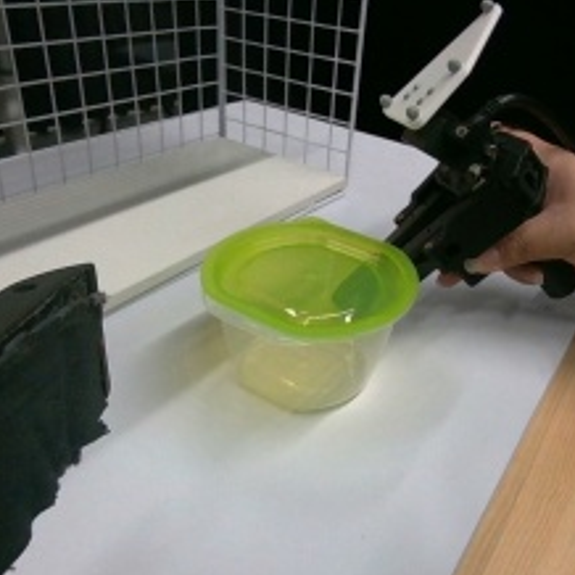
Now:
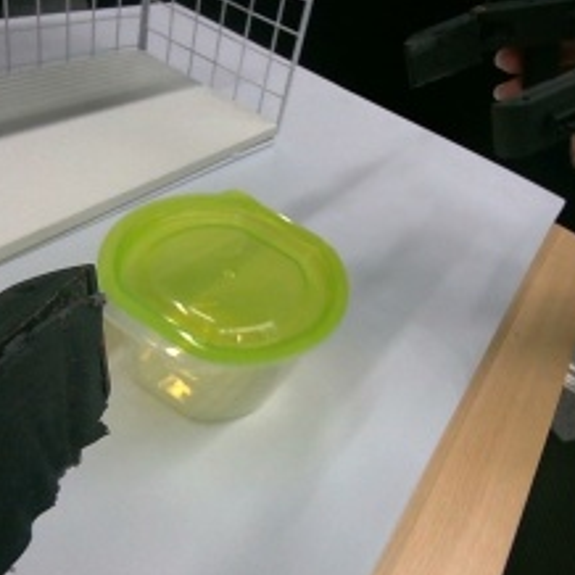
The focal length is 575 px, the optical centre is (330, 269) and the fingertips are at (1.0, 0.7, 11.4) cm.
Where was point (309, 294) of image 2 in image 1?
[382, 282]
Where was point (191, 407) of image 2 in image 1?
[292, 401]
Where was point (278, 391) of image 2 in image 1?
[369, 383]
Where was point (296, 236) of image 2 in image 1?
[364, 243]
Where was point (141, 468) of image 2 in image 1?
[246, 457]
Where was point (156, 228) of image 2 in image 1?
[245, 251]
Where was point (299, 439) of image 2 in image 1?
[393, 424]
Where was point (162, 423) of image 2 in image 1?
[266, 418]
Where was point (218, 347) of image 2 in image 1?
[306, 328]
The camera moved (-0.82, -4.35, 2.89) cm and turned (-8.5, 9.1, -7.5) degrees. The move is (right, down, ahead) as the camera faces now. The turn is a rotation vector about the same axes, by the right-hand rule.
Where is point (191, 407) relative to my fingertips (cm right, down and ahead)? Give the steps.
Same point in image 1: (292, 401)
Lens distortion: small
With the camera's turn undone = (292, 401) rotated by (8.5, -9.1, 7.5) degrees = (189, 304)
Shift in y = 304 - 407 = -103 px
Pixels from centre = 304 - 269 = 35 px
Depth = (focal length · move down - pixels from centre · move ahead) / shift = (575 · (-4.35) - 35 · 2.89) / (-103) = (-2501.25 - 101.15) / (-103) = -2602.4 / (-103) = 25.3 cm
Right of the camera = (x - centre x) · depth / focal length = (191 - 330) · 25.3 / 575 = -6.1 cm
Down from the camera = (y - centre y) · depth / focal length = (407 - 269) · 25.3 / 575 = 6.1 cm
Offset = (right, down, depth) - fingertips = (-6.1, 6.1, 25.3) - (1.0, 0.7, 11.4) = (-7.1, 5.4, 13.9) cm
Would closing now pinch that exact spot? no
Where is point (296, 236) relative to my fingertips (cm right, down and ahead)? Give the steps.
Same point in image 1: (364, 243)
Lens distortion: small
With the camera's turn undone = (364, 243) rotated by (8.5, -9.1, 7.5) degrees = (281, 155)
Shift in y = 155 - 236 = -81 px
Pixels from centre = 155 - 269 = -114 px
Depth = (focal length · move down - pixels from centre · move ahead) / shift = (575 · (-4.35) - (-114) · 2.89) / (-81) = (-2501.25 - (-329.46)) / (-81) = -2171.79 / (-81) = 26.8 cm
Right of the camera = (x - centre x) · depth / focal length = (296 - 330) · 26.8 / 575 = -1.6 cm
Down from the camera = (y - centre y) · depth / focal length = (236 - 269) · 26.8 / 575 = -1.5 cm
Offset = (right, down, depth) - fingertips = (-1.6, -1.5, 26.8) - (1.0, 0.7, 11.4) = (-2.6, -2.2, 15.4) cm
Would closing now pinch that exact spot? no
